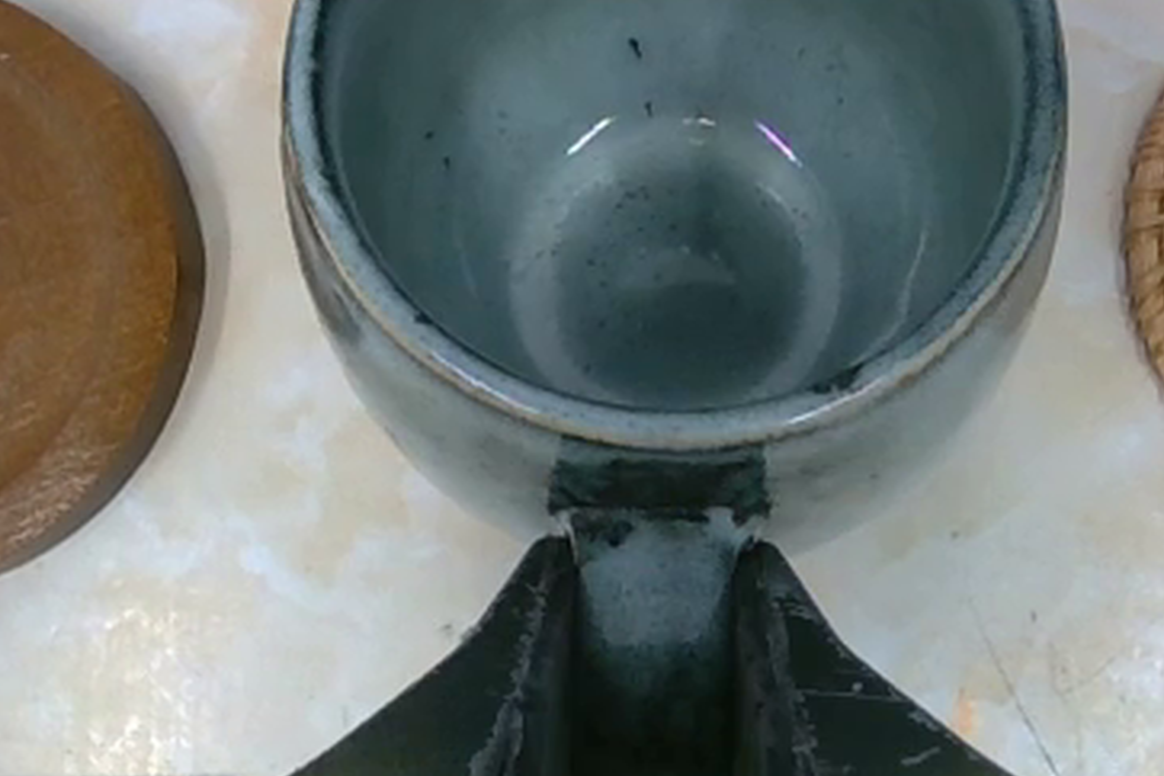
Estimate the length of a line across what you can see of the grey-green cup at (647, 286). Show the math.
Real span ~ 7.6 cm
Edge pixels: (381, 422), (1064, 74)
Span in pixels = sqrt((1064 - 381)**2 + (422 - 74)**2) = 767 px
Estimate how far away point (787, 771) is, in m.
0.086
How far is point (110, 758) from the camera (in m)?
0.218
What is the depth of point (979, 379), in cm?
12.5
